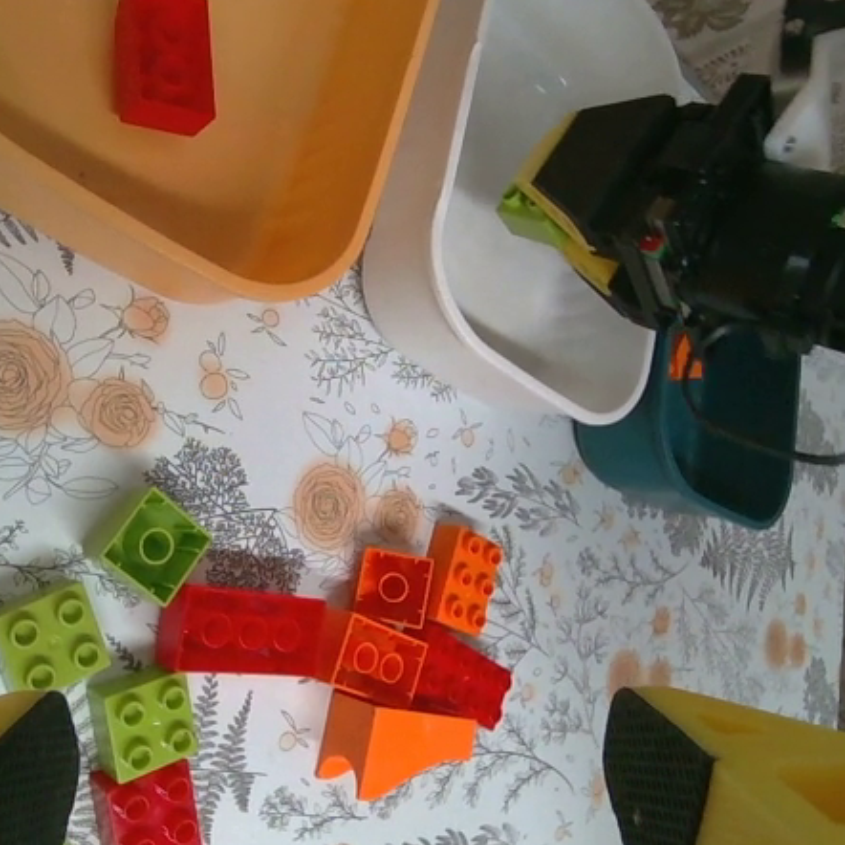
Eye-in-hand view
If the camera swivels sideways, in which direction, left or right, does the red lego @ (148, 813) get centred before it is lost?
left

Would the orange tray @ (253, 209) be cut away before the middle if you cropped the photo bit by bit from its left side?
yes

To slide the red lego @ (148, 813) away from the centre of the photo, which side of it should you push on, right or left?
right

